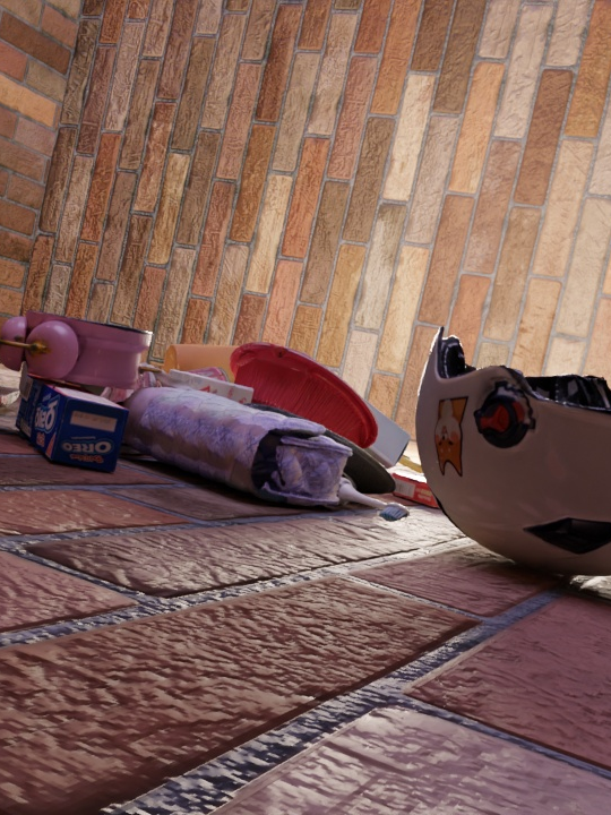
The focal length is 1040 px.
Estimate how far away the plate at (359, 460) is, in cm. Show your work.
Edge pixels: (256, 401), (374, 494)
Actual size ≈ 15.1 cm
Size in pixels = √((374 - 256)² + (494 - 401)²) = 150 px
Depth = focal length × actual size / size in pixels = 1040 × 15.1 / 150 = 104.7 cm
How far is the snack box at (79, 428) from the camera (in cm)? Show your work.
Edge pixels: (18, 410), (122, 444)
Actual size ≈ 9.6 cm
Size in pixels = √((122 - 18)² + (444 - 410)²) = 109 px
Depth = focal length × actual size / size in pixels = 1040 × 9.6 / 109 = 91.6 cm
